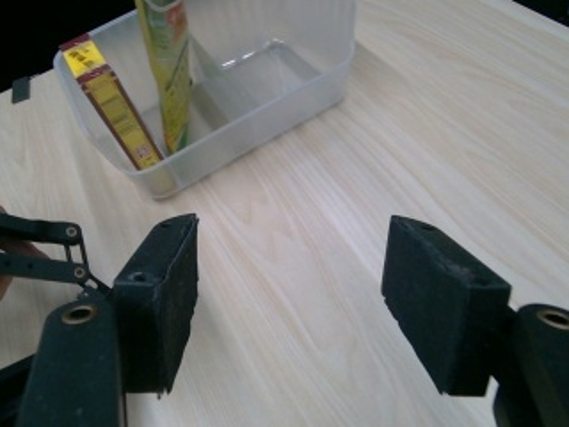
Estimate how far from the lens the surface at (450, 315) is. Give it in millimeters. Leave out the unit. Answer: 75
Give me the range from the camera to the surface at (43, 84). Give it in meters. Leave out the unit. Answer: 0.454
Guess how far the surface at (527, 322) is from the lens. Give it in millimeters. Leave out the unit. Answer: 68
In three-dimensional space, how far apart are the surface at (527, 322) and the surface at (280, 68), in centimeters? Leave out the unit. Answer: 39.0
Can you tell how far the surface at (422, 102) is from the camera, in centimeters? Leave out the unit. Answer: 36.5
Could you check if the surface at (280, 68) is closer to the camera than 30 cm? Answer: Nope
